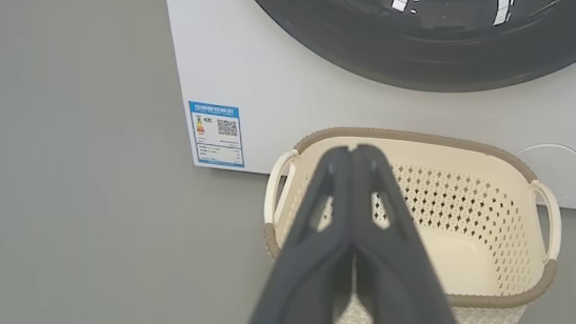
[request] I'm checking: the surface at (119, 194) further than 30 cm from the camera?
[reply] Yes
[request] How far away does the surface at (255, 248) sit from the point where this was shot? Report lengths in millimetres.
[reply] Roughly 643 mm
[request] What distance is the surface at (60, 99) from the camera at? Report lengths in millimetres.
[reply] Roughly 865 mm
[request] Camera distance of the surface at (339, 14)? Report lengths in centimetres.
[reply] Roughly 49.1 cm
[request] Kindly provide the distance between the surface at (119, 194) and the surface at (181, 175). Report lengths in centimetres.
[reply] Roughly 7.9 cm
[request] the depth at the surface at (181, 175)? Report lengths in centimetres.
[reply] Roughly 74.0 cm
